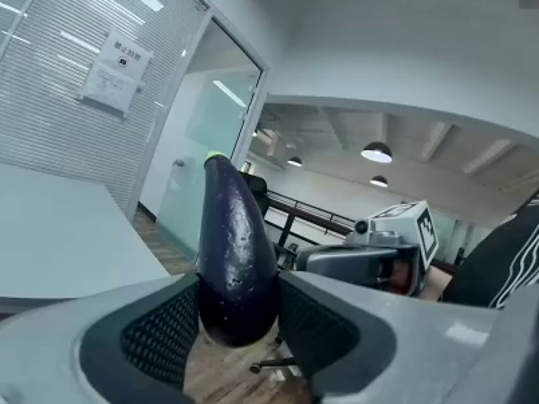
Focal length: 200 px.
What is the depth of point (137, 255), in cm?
60.7
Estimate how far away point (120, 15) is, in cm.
100.5
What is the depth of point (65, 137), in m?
0.988
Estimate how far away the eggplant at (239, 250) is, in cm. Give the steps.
Real span ~ 3.8 cm
Opposite edges: (198, 252), (272, 249)
Apparent span = sqrt((272 - 198)**2 + (252 - 249)**2) = 74 px
Depth = focal length * real span / apparent span = 200 * 3.8 / 74 = 10.3 cm
